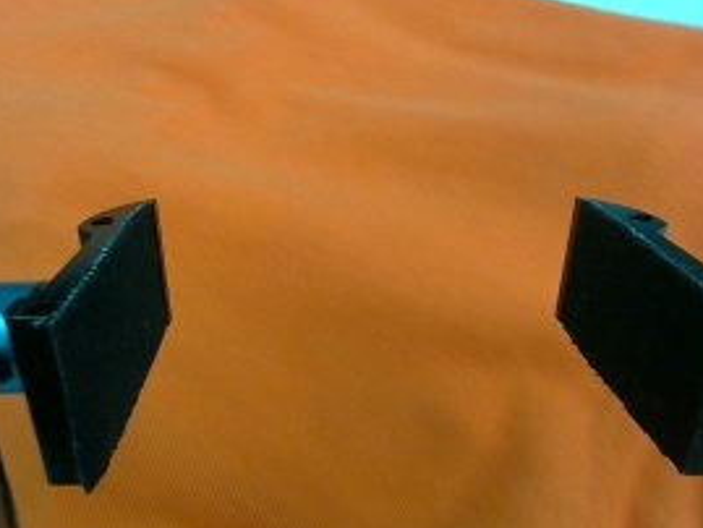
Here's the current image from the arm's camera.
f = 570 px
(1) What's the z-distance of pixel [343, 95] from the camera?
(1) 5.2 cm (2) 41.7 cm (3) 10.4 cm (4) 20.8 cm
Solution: 4
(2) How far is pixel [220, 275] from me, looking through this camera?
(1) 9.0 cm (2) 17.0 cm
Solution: 2
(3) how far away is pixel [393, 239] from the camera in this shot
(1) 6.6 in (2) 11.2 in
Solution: 1
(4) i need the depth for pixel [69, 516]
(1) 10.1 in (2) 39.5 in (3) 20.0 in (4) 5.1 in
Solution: 4
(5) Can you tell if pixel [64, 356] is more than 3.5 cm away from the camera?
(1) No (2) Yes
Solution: 2
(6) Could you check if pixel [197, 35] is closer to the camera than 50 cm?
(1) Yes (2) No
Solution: 1
